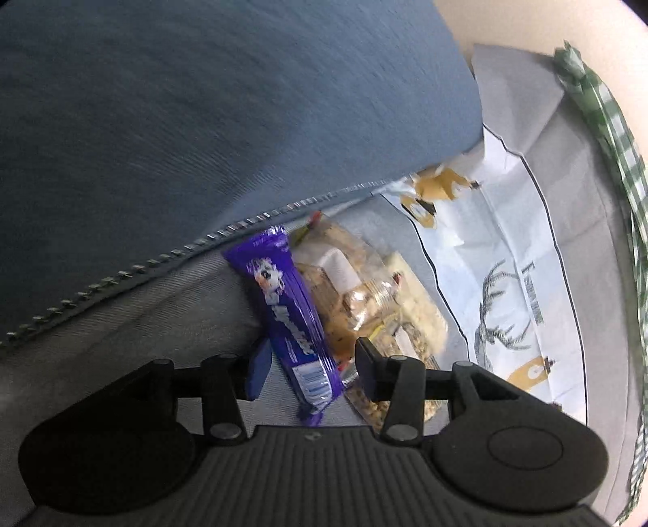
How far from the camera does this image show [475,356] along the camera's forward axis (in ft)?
1.22

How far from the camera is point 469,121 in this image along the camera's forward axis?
25.8 cm

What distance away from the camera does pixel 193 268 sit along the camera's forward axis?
15.4 centimetres

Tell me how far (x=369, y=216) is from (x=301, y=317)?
0.588 ft

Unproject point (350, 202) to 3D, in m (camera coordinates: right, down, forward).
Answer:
(0.033, -0.065, 0.281)

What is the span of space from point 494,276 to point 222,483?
50.9 cm

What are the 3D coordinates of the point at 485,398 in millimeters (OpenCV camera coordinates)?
(50, 38, 73)

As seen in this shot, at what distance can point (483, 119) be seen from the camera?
0.30m

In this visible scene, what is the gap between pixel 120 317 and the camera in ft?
0.39

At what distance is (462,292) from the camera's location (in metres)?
0.41

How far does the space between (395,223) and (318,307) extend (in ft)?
0.62

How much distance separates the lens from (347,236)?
21.0 centimetres

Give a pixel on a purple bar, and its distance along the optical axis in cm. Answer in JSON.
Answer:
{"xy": [290, 320], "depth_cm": 15.5}

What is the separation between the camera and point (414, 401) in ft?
0.23

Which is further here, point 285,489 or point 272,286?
point 272,286

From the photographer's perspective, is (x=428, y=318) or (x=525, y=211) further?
(x=525, y=211)

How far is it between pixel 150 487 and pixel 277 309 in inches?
4.65

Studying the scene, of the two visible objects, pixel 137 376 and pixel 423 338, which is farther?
pixel 423 338
